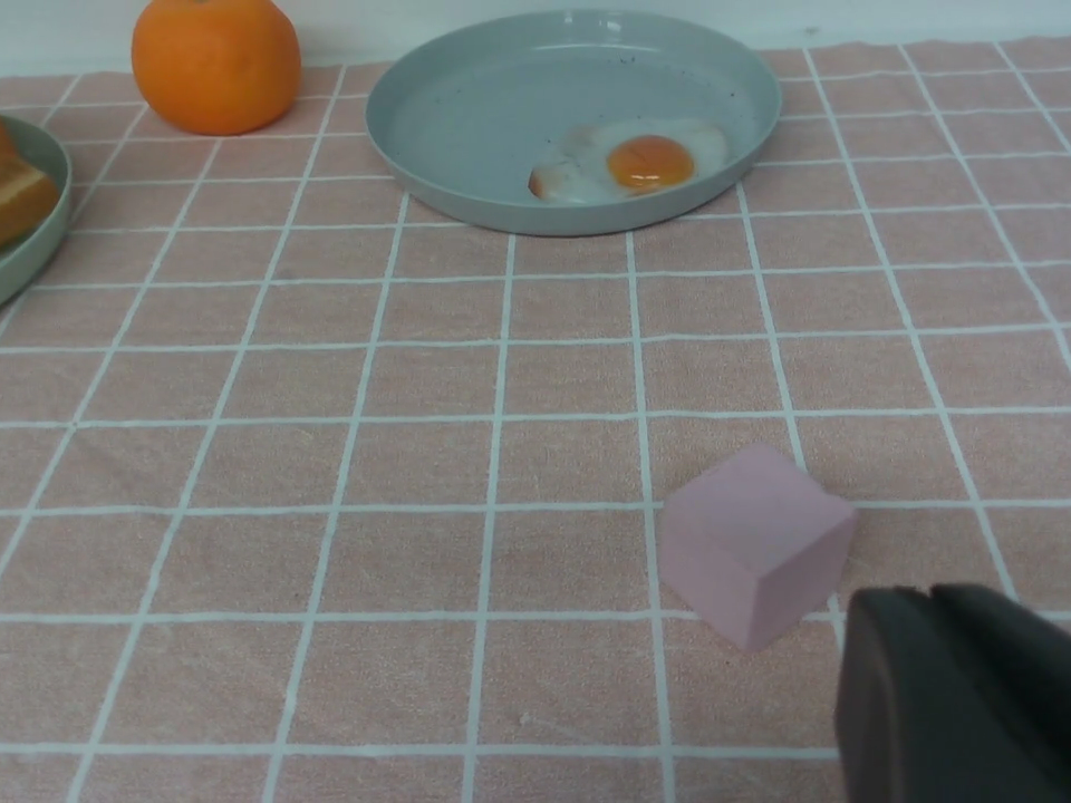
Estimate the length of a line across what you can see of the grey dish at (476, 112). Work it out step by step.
Physical size ≈ 18.3 cm
Edge pixels: (366, 123), (777, 123)
Size in the image = 777 - 366 = 411 px
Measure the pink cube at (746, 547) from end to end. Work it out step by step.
Physical size ≈ 4.7 cm
Edge pixels: (689, 607), (813, 479)
Size in the image = √((813 - 689)² + (607 - 479)²) = 178 px
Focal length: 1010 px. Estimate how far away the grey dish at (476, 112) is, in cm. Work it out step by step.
Depth = focal length × physical size / size in the image = 1010 × 18.3 / 411 = 45.0 cm
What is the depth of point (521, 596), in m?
0.28
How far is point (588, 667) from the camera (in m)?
0.26
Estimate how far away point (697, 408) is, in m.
0.33
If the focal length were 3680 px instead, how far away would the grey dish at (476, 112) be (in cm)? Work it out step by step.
Depth = focal length × physical size / size in the image = 3680 × 18.3 / 411 = 163.9 cm
